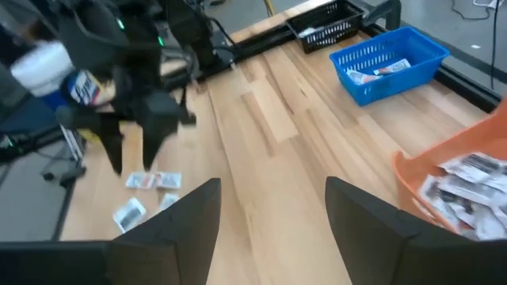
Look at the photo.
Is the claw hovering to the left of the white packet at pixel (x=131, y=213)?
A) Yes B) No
B
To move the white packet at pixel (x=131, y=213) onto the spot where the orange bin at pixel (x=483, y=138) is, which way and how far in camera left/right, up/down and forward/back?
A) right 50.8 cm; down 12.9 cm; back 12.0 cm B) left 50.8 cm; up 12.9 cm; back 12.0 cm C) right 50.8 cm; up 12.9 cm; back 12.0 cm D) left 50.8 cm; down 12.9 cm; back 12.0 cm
C
